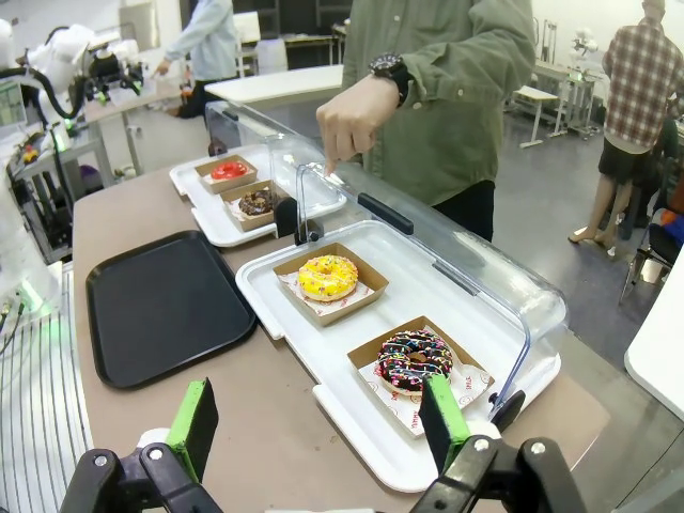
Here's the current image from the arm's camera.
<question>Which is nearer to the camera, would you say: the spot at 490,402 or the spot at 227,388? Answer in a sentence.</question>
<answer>Between the spot at 227,388 and the spot at 490,402, the nearer to the camera turns out to be the spot at 490,402.</answer>
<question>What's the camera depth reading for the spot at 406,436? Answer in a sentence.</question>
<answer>The camera sees the spot at 406,436 at a depth of 40.0 centimeters.</answer>
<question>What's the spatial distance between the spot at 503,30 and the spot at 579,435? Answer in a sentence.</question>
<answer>A straight line from the spot at 503,30 to the spot at 579,435 would be 56.9 centimeters long.</answer>
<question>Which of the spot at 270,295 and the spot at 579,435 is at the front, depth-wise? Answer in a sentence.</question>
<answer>Depth-wise, of the spot at 270,295 and the spot at 579,435, the nearer is the spot at 579,435.</answer>
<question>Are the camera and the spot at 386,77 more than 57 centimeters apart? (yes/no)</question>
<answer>no</answer>
